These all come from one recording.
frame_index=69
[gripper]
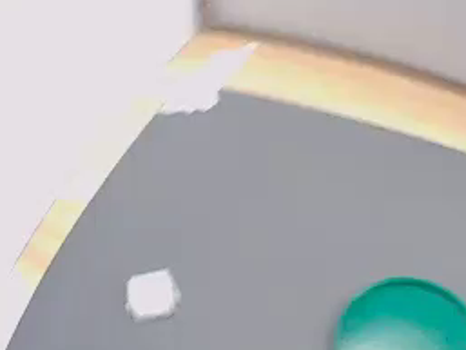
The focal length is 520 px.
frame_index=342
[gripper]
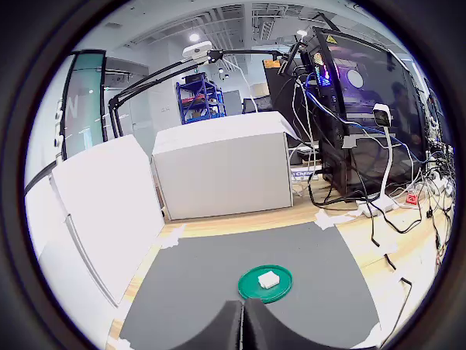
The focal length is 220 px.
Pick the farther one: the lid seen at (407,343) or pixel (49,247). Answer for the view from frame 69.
Pixel (49,247)
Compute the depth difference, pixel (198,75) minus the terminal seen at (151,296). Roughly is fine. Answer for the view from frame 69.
About 15cm
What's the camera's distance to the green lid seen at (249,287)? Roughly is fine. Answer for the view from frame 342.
About 30cm
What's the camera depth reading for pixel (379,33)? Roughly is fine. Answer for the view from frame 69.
About 43cm
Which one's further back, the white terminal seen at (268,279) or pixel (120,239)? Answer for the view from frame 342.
Pixel (120,239)
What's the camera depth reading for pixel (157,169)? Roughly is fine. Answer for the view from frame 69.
About 37cm
